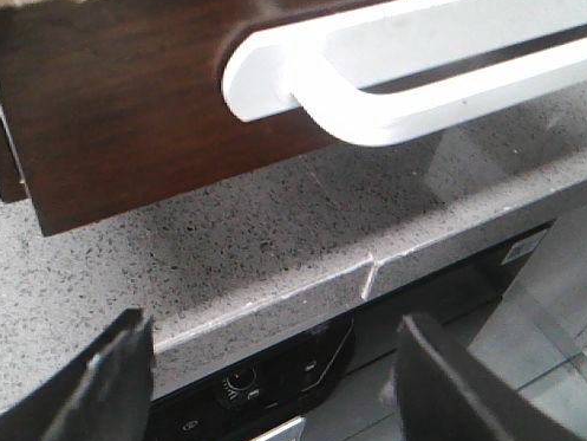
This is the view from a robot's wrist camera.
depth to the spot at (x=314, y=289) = 31.1 centimetres
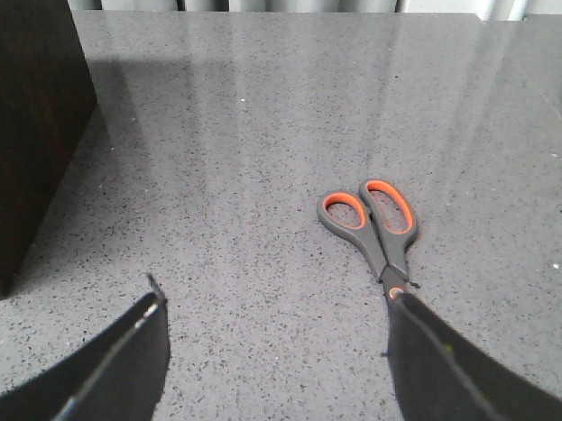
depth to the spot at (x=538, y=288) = 32.2 centimetres
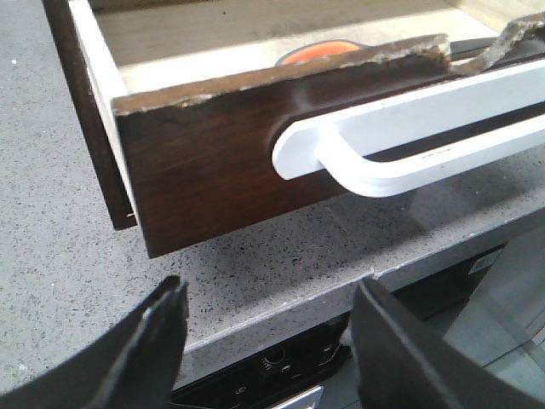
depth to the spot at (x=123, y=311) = 28.5 centimetres
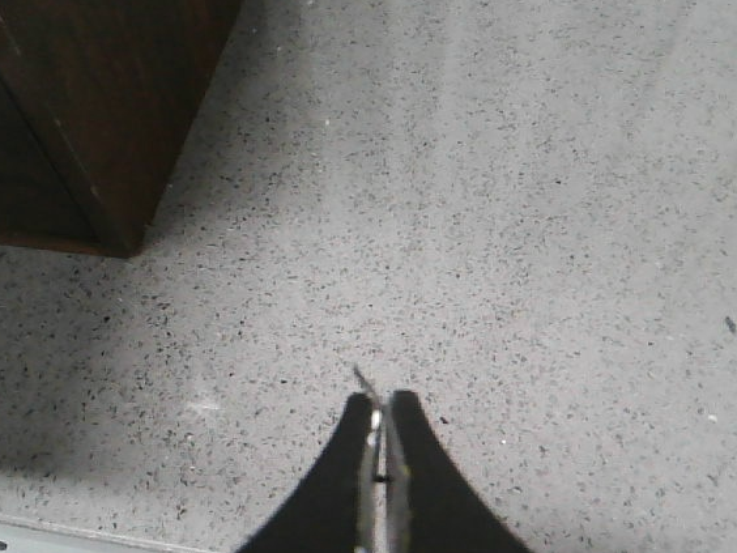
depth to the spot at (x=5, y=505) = 26.1 centimetres
